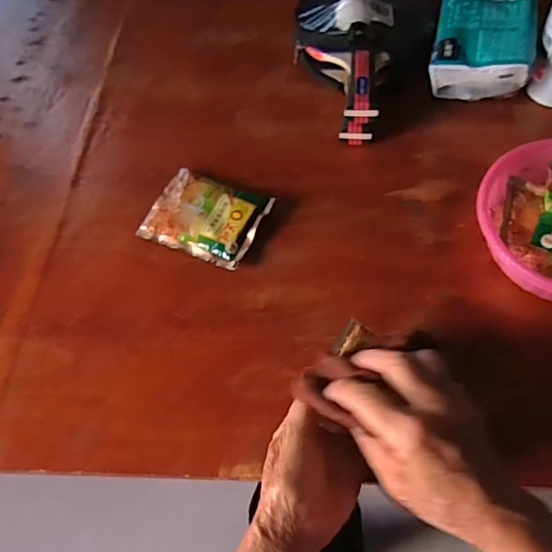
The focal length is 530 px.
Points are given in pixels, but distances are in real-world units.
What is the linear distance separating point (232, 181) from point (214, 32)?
0.819 feet

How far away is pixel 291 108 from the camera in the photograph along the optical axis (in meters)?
0.607

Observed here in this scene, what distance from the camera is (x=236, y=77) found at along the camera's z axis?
2.117ft

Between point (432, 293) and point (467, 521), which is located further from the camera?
point (432, 293)

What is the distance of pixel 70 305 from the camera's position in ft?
1.674

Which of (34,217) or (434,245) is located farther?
(34,217)

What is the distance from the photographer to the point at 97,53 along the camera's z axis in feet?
2.301

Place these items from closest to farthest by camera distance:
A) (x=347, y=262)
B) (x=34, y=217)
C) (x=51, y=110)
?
1. (x=347, y=262)
2. (x=34, y=217)
3. (x=51, y=110)

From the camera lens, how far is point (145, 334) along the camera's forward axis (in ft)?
1.599

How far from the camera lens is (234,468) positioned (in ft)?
1.347

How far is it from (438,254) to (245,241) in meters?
0.185

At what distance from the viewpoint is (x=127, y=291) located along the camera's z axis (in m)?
0.511

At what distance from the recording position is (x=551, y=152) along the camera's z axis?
0.490 metres

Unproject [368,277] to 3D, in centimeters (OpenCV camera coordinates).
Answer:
(8.7, 0.2, 48.7)

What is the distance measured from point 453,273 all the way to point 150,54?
46.2 centimetres

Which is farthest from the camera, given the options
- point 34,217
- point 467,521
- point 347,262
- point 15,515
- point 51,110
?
point 15,515

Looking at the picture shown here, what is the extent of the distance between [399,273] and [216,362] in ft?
0.606

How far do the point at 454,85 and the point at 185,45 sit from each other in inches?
13.10

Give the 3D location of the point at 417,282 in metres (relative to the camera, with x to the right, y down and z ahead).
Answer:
(0.132, 0.006, 0.482)

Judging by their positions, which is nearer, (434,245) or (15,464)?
(15,464)

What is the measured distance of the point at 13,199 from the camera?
0.584m

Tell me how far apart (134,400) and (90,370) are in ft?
0.169

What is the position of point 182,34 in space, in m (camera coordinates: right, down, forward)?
(-0.114, -0.301, 0.692)
